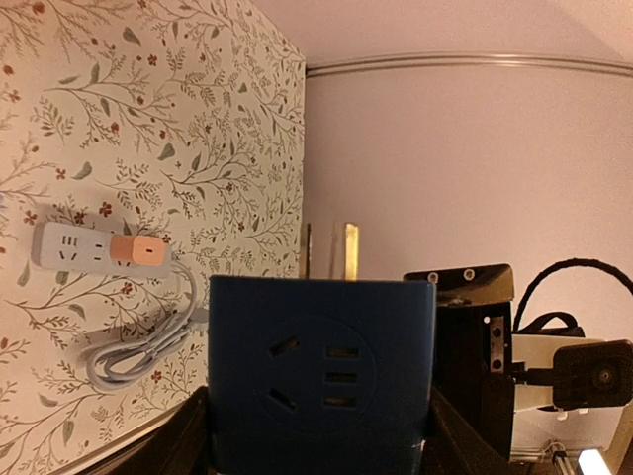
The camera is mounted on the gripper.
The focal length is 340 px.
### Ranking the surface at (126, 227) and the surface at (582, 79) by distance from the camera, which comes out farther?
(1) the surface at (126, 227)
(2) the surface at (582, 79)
(2)

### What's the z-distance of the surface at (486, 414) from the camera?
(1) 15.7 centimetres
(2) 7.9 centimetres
(1)

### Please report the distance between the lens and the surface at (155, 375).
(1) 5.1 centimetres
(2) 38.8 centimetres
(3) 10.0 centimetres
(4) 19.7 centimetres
(2)

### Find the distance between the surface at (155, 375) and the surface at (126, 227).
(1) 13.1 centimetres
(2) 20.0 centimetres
(2)

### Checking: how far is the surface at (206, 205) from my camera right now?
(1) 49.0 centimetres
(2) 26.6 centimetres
(1)

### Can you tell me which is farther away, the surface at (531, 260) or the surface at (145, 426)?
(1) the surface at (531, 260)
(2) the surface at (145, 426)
(1)

